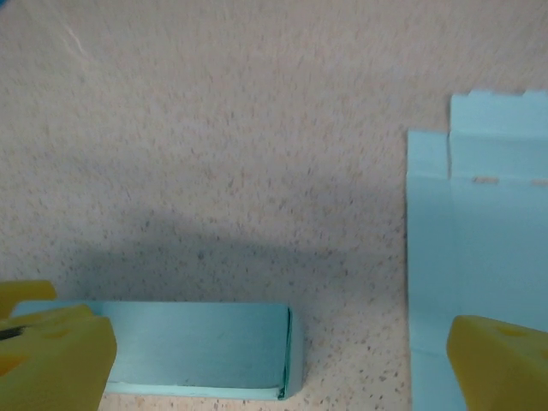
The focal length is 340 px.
Find the distance between the blank at column 479, row 258 and the closed box at column 198, row 347.
(A) 10.6 centimetres
(B) 22.1 centimetres
(C) 46.0 centimetres
Answer: (B)
Give the depth of the surface at column 392, row 378 relative to the camera.
(A) 11.1 centimetres
(B) 23.2 centimetres
(C) 101.8 centimetres
(D) 48.7 centimetres
Answer: (B)
How long would a straight line from the surface at column 307, row 62 to the surface at column 392, row 378 be?
(A) 14.7 centimetres
(B) 31.8 centimetres
Answer: (B)
From the camera, how far is the surface at column 205, row 338?
(A) 16.0 centimetres
(B) 34.8 centimetres
Answer: (A)
Where along the depth axis is the blank at column 479, row 258, counting from the camera?
(A) 25.8 centimetres
(B) 14.7 centimetres
Answer: (A)
From this vantage point, how far off is the closed box at column 198, row 347?
(A) 15.8 centimetres
(B) 7.5 centimetres
Answer: (A)
